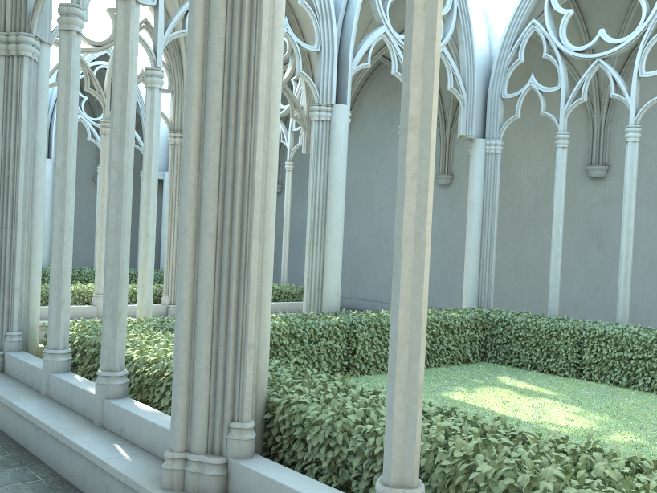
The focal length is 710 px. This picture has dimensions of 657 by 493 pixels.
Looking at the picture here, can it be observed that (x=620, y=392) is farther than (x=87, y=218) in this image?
No

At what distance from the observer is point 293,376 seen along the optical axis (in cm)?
566

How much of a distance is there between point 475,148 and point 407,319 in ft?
34.7

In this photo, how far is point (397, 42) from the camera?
38.8ft

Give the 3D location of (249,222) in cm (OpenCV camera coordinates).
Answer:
(-48, -15, 436)

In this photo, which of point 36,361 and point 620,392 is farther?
point 620,392

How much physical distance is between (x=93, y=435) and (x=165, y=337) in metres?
1.62

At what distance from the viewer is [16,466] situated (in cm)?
583

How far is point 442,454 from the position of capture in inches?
140

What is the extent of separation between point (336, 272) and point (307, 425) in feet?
21.3

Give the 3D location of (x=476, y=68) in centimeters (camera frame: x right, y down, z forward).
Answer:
(280, -336, 1345)

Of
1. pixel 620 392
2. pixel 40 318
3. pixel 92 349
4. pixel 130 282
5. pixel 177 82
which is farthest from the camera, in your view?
pixel 130 282

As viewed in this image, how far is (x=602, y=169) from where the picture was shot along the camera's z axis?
15982mm

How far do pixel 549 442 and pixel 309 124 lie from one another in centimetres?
1348

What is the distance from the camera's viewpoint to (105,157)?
533 inches

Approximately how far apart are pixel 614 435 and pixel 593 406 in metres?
1.46

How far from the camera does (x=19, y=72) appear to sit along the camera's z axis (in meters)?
7.91

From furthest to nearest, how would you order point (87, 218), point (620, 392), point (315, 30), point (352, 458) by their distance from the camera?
1. point (87, 218)
2. point (315, 30)
3. point (620, 392)
4. point (352, 458)

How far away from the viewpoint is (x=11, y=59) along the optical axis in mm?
7932

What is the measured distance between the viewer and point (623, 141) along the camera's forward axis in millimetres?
15769

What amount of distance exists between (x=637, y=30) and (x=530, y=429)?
9.35 m

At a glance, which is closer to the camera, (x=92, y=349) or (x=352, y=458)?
(x=352, y=458)

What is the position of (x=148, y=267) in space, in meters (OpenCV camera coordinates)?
(-2.29, 0.27, 9.17)
